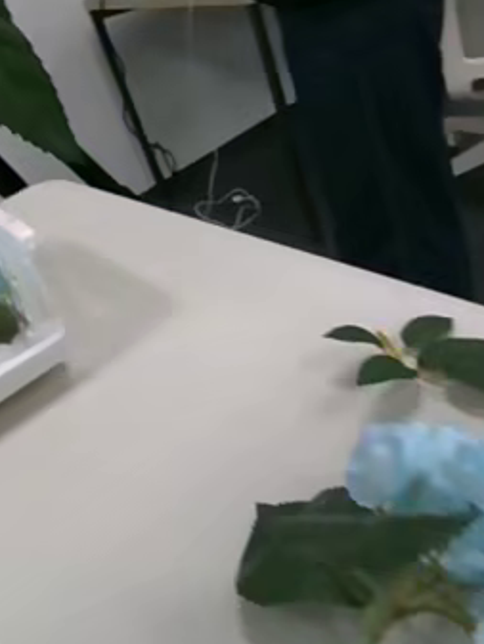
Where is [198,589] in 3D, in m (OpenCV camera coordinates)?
(-0.024, 0.149, 0.418)

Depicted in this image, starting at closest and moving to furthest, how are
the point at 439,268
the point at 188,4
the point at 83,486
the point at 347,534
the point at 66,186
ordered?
the point at 347,534 < the point at 83,486 < the point at 66,186 < the point at 439,268 < the point at 188,4

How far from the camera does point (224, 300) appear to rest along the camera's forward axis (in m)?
0.65

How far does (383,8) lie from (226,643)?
0.81 metres

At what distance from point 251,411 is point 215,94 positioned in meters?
2.24

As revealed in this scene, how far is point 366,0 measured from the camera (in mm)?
939

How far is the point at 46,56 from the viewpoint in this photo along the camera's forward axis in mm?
2214

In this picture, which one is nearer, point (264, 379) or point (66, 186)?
point (264, 379)

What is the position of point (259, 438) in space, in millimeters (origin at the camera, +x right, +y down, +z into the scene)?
(12, 77, 500)

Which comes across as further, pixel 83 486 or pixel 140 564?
pixel 83 486

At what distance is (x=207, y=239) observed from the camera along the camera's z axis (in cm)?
75.1

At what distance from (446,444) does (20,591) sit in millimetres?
272

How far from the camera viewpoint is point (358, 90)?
998mm

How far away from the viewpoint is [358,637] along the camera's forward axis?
367mm

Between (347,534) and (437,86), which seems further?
(437,86)

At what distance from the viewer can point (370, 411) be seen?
49.0cm

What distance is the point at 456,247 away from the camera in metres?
1.17

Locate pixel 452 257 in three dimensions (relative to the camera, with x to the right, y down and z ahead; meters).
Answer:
(0.330, -0.102, 1.176)

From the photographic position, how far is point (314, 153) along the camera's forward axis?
1.10 m

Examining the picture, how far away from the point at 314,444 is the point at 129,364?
0.20m

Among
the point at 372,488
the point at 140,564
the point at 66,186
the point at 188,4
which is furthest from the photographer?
the point at 188,4

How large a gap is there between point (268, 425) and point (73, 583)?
15.8cm

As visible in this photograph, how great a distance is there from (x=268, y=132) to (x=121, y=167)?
0.61 m
